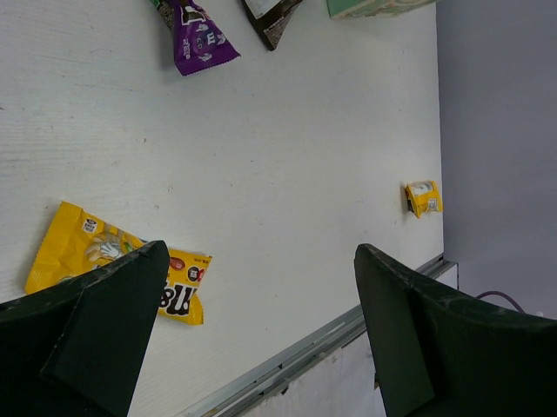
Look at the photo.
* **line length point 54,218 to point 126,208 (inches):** 2.1
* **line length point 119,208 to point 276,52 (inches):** 9.6
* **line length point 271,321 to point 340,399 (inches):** 7.8
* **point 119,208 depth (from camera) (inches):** 10.5
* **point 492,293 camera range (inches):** 30.1
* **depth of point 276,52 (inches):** 15.0
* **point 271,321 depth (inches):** 15.2
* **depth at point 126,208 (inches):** 10.6
